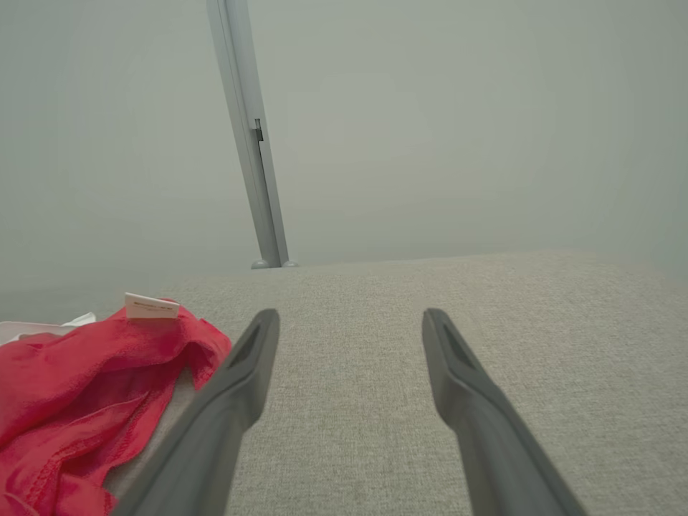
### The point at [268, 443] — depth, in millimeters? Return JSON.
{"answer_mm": 181}

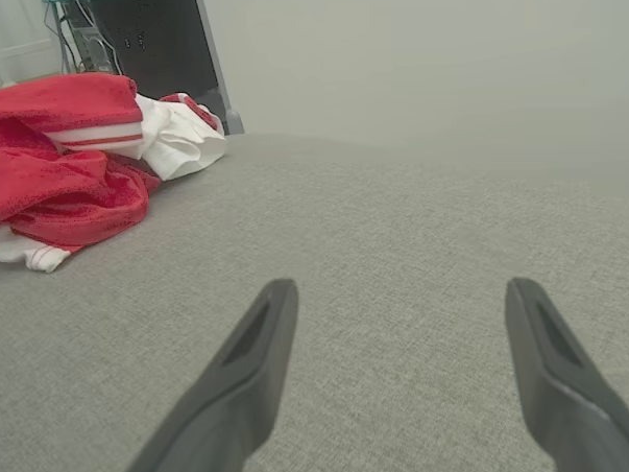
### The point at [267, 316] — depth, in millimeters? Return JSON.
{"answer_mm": 95}

